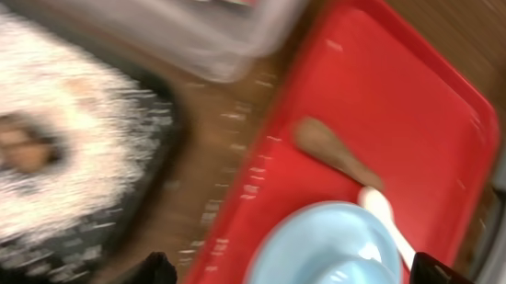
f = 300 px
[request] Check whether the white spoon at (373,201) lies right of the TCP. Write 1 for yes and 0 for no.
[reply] 1
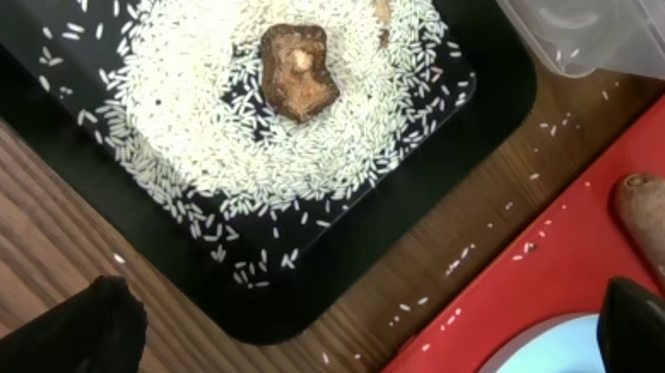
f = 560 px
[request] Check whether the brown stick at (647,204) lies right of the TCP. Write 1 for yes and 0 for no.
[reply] 1
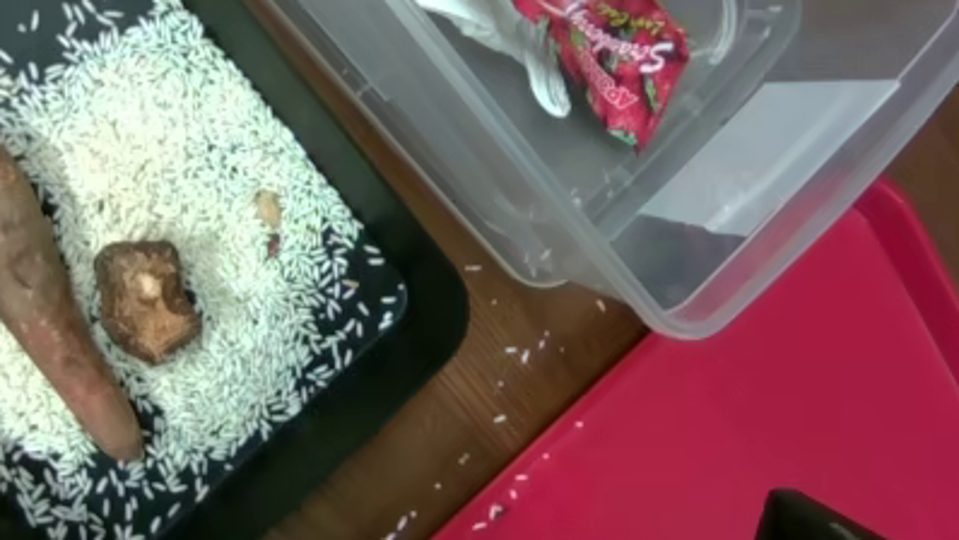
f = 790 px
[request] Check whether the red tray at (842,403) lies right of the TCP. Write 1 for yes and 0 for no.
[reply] 1
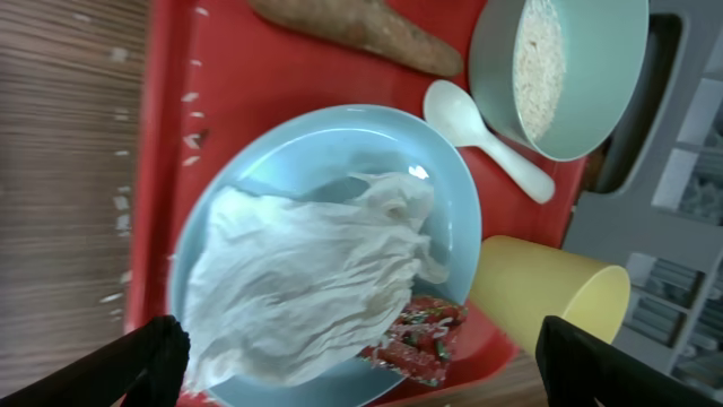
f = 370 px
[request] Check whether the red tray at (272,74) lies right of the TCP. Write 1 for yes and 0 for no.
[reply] 0
